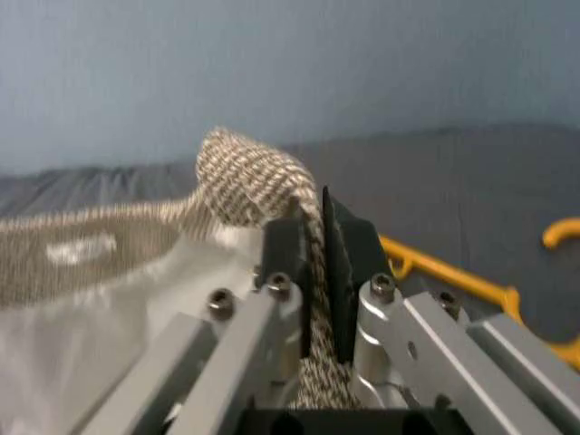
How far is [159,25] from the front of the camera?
0.49m

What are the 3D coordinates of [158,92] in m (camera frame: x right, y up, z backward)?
(-0.251, 0.181, -0.571)

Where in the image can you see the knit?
[255, 181]

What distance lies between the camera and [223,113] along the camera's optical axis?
0.56m

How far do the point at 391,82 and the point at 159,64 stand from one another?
1.328ft

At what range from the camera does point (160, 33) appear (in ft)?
1.64

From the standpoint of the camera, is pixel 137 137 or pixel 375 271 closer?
pixel 375 271

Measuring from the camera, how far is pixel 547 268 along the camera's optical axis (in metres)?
0.28

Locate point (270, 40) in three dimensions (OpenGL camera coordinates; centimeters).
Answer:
(-2.6, 20.5, -45.4)

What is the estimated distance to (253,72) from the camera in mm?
493

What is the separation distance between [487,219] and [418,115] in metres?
0.18

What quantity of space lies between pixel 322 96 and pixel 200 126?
0.25m

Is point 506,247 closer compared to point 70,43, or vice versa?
point 506,247

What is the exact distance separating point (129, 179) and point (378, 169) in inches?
21.13

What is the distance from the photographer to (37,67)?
24.37 inches

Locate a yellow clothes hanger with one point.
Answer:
(452,273)

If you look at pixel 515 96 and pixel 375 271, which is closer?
pixel 375 271

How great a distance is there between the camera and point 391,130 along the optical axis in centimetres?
48.5

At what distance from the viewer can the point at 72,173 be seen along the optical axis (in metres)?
0.76
